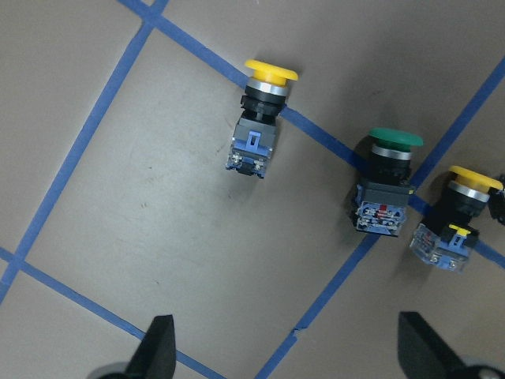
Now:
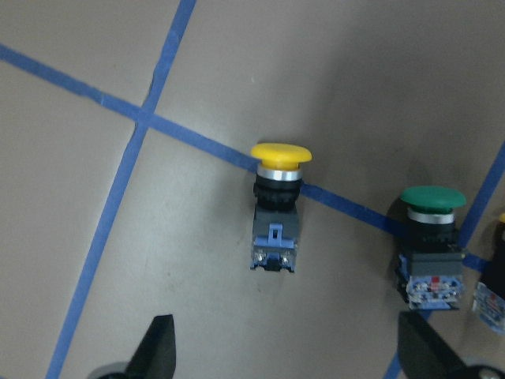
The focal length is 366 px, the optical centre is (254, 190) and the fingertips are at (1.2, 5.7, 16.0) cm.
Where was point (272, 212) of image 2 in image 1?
[254, 121]
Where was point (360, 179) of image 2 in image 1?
[337, 113]
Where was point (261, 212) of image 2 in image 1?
[244, 118]
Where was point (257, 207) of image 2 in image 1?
[241, 115]
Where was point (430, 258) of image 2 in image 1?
[382, 188]
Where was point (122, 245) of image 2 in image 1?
[112, 133]
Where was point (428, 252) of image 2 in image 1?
[381, 183]
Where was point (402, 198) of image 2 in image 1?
[370, 134]
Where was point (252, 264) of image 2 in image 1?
[228, 165]
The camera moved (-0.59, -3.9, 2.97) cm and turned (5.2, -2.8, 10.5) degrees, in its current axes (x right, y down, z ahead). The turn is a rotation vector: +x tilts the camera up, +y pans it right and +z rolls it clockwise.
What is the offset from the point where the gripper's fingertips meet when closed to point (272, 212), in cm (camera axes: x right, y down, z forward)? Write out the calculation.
Match in image 1: (254, 121)
Lens distortion: small
Without the rotation = (254, 121) rotated by (-5.2, 2.8, -10.5) degrees = (262, 154)
Shift in y = 154 − 212 = -58 px
Pixels from centre = 154 − 190 = -36 px
Depth = (focal length × move down − pixels from centre × move ahead) / shift = (366 × (-3.9) − (-36) × 2.97) / (-58) = (-1427.4 − (-106.92)) / (-58) = -1320.48 / (-58) = 22.8 cm
Right of the camera = (x − centre x) × depth / focal length = (272 − 254) × 22.8 / 366 = 1.1 cm
Down from the camera = (y − centre y) × depth / focal length = (212 − 190) × 22.8 / 366 = 1.4 cm
Offset = (right, down, depth) − fingertips = (1.1, 1.4, 22.8) − (1.2, 5.7, 16.0) = (-0.1, -4.3, 6.8) cm
Is that point where the fingertips would close? no
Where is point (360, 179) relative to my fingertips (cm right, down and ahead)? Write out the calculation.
Match in image 1: (337, 113)
Lens distortion: small
Without the rotation = (337, 113) rotated by (-5.2, 2.8, -10.5) degrees = (342, 131)
Shift in y = 131 − 179 = -48 px
Pixels from centre = 131 − 190 = -59 px
Depth = (focal length × move down − pixels from centre × move ahead) / shift = (366 × (-3.9) − (-59) × 2.97) / (-48) = (-1427.4 − (-175.23)) / (-48) = -1252.17 / (-48) = 26.1 cm
Right of the camera = (x − centre x) × depth / focal length = (360 − 254) × 26.1 / 366 = 7.6 cm
Down from the camera = (y − centre y) × depth / focal length = (179 − 190) × 26.1 / 366 = -0.8 cm
Offset = (right, down, depth) − fingertips = (7.6, -0.8, 26.1) − (1.2, 5.7, 16.0) = (6.4, -6.5, 10.1) cm
Is that point where the fingertips would close? no
